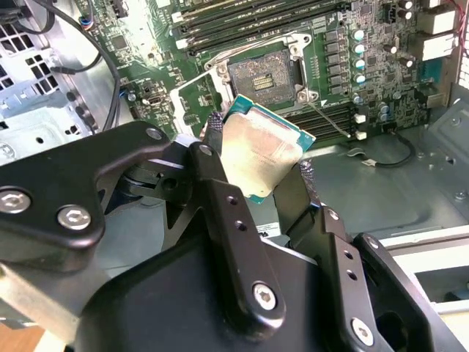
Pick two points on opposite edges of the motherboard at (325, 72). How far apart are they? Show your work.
Actual size ≈ 30.7 cm
Opposite edges: (119, 72), (440, 72)
Apparent size = 440 - 119 = 321 px
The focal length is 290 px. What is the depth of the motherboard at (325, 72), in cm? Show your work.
Depth = focal length · actual size / apparent size = 290 · 30.7 / 321 = 27.7 cm
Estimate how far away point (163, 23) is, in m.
0.261
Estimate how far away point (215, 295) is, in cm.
6.4
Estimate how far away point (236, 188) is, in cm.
9.3
